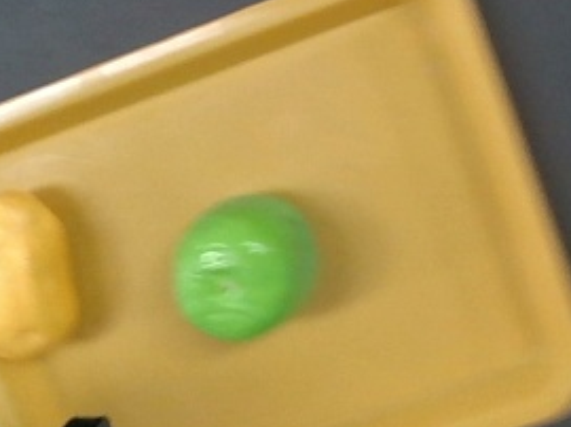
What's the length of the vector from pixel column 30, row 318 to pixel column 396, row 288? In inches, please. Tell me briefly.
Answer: My estimate is 7.7 inches.
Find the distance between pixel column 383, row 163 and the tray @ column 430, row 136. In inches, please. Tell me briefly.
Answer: Roughly 1.2 inches in a straight line.
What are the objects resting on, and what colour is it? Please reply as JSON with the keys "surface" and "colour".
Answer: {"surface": "tray", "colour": "yellow"}
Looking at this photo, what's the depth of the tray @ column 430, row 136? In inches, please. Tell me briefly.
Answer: Estimated at 17.5 inches.
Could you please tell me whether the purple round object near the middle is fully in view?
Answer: It's fully in view, but green, not purple.
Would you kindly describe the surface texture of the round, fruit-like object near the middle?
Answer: Smooth and shiny
